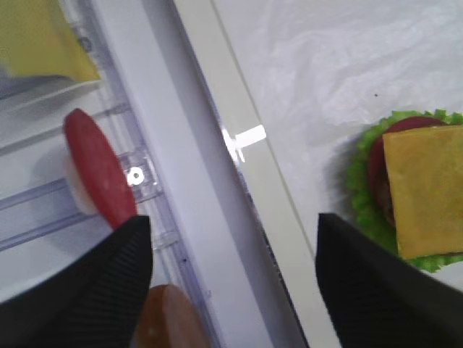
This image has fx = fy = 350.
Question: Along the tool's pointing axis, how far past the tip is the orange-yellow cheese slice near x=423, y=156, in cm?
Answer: 11.4 centimetres.

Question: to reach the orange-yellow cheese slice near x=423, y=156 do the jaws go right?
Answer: Yes.

